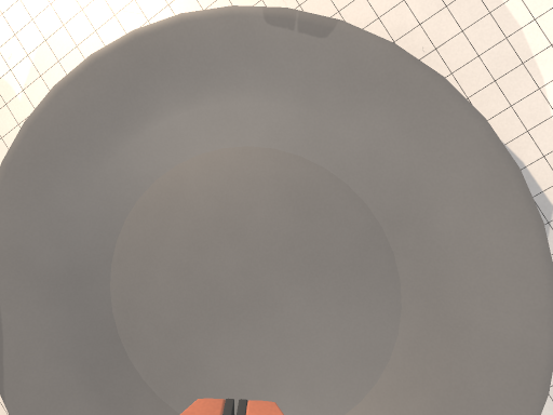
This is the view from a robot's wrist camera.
Query: How far does the plate seen at (268, 231) sit from pixel (85, 239)? Measure in mm.
Result: About 68 millimeters, straight-line.
Query: nearer the camera? pixel (448, 377) or pixel (54, 48)
Result: Should be pixel (448, 377).
Query: Looking at this photo, what's the depth of pixel (85, 239)? Measure in mm.
Result: Maybe 167 millimeters.
Query: Let me know the depth of the plate seen at (268, 231). Measure in mm.
Result: I'd estimate 158 millimeters.
Query: Is pixel (457, 95) more distant from the camera than 80 millimeters? Write 1 for yes and 0 for no.
Result: 1
